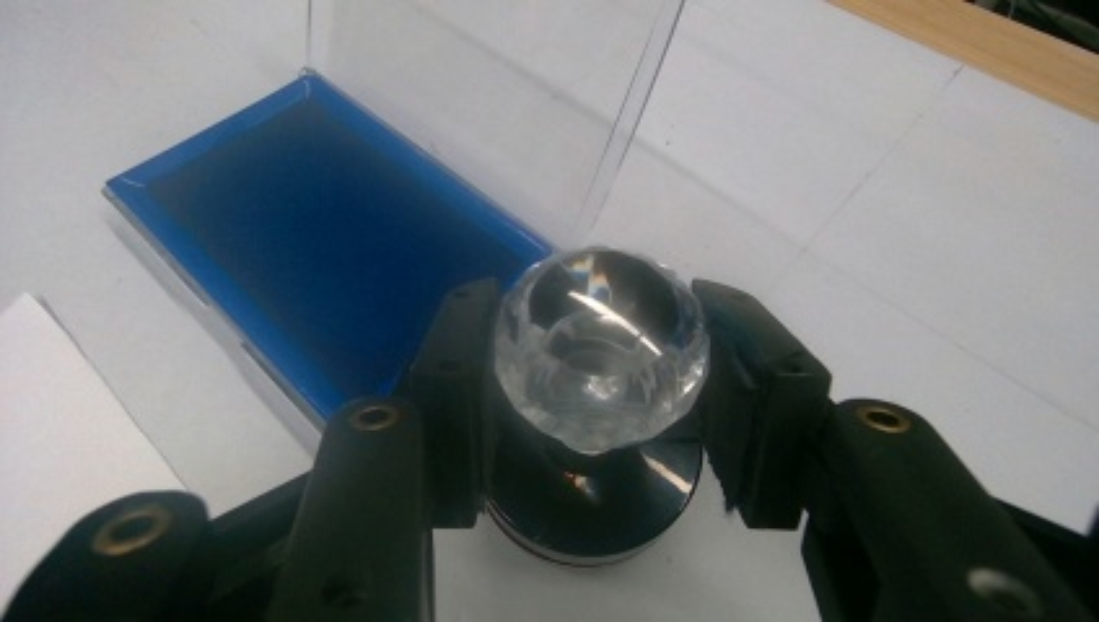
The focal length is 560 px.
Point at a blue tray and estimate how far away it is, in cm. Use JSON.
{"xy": [322, 226], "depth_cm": 18.2}
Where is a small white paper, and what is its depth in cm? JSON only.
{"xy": [81, 460], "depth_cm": 15.5}
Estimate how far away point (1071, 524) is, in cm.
15.4
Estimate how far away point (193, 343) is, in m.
0.175
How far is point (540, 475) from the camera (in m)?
0.111
